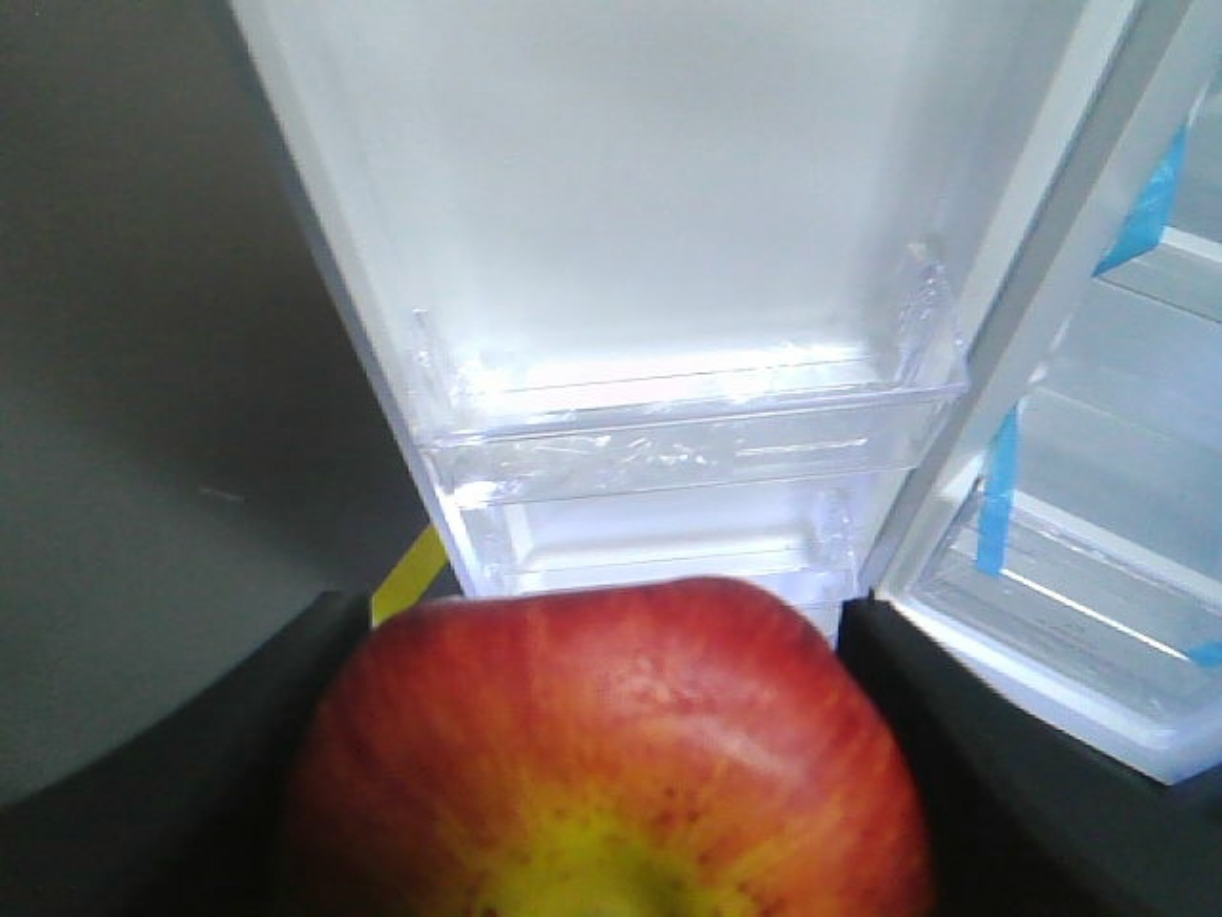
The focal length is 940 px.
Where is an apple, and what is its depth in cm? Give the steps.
Location: (663, 749)
Edge pixels: (302, 747), (896, 747)
Size in pixels = 896 - 302 = 594 px
Actual size ≈ 6.1 cm
Distance = focal length × actual size / size in pixels = 940 × 6.1 / 594 = 9.7 cm
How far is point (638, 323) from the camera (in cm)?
53.5
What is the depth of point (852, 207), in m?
0.47
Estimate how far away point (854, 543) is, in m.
0.75
